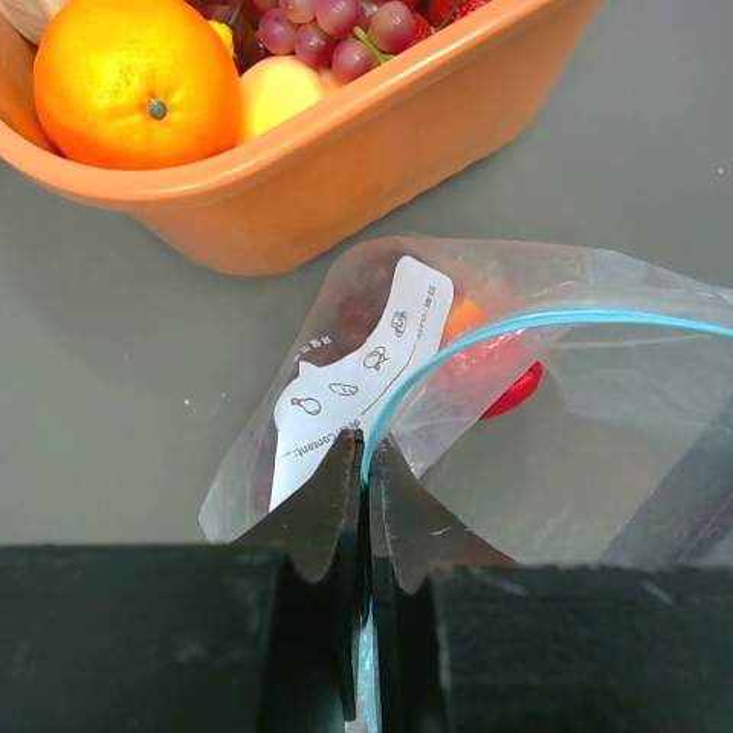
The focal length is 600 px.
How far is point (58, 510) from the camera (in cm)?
33.2
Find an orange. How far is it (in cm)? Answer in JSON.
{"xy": [135, 75], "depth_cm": 20.3}
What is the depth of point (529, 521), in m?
0.321
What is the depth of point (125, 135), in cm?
20.9
